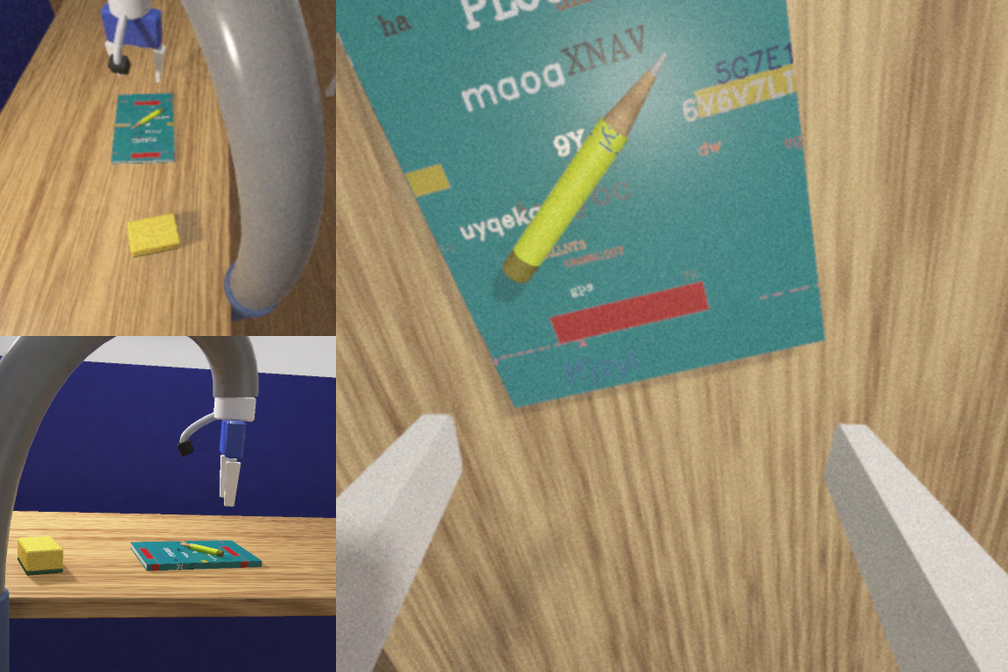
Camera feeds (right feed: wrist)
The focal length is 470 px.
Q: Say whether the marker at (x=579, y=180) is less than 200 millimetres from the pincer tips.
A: Yes
